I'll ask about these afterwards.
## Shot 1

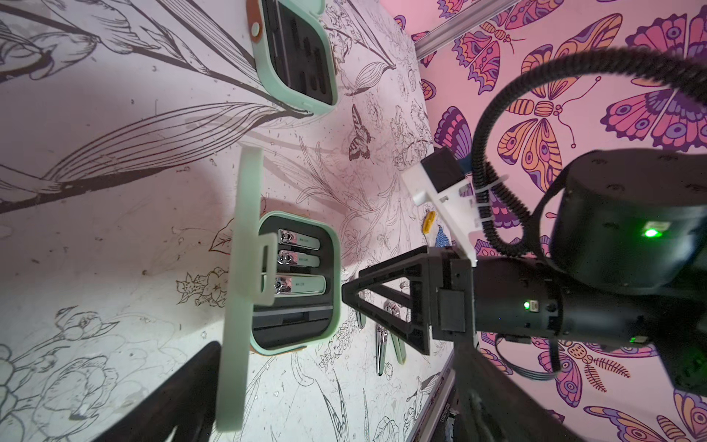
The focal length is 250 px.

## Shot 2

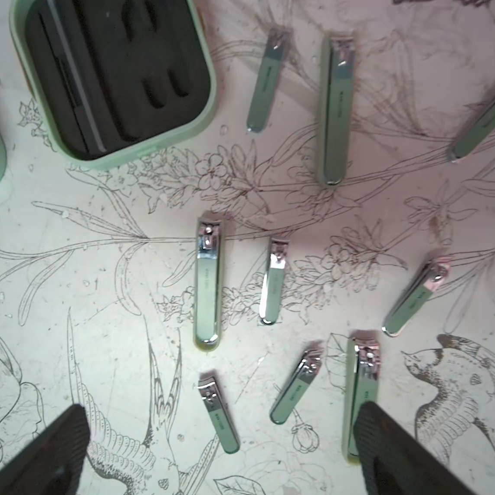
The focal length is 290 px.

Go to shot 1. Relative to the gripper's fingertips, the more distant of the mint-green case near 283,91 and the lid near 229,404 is the mint-green case.
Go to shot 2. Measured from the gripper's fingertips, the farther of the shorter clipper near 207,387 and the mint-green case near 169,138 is the mint-green case.
